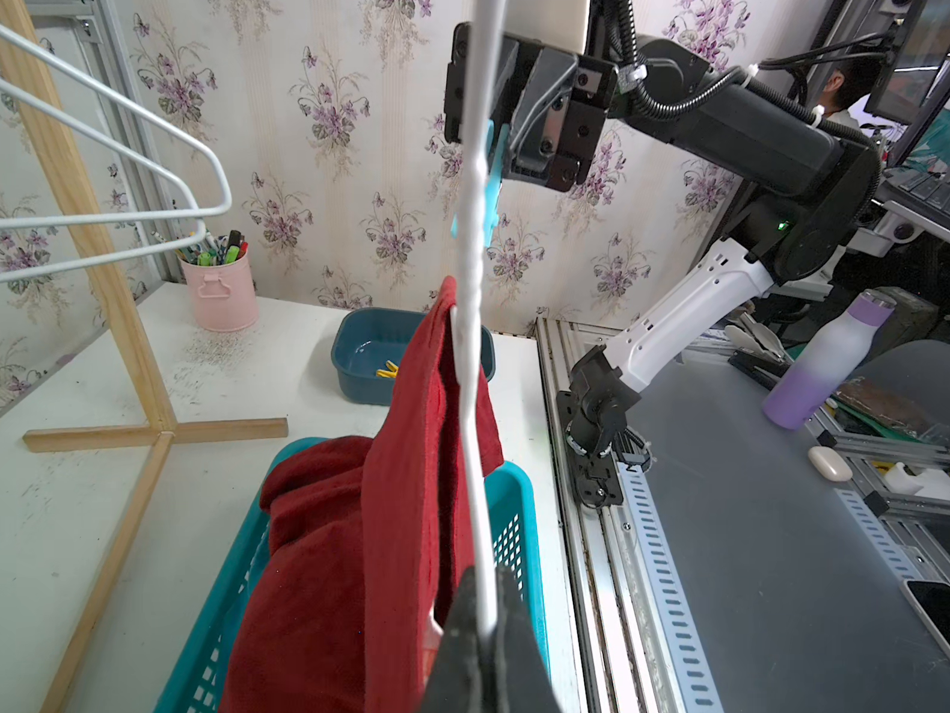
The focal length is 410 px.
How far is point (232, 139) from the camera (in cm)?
67.6
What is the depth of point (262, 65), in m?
0.62
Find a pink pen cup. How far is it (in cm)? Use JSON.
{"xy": [222, 292], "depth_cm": 63.1}
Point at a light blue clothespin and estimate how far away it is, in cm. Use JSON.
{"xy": [503, 136], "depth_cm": 20.4}
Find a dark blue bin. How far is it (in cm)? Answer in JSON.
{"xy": [374, 334], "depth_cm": 70.3}
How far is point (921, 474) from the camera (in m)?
0.70
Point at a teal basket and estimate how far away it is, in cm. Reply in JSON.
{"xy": [190, 698], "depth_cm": 27.1}
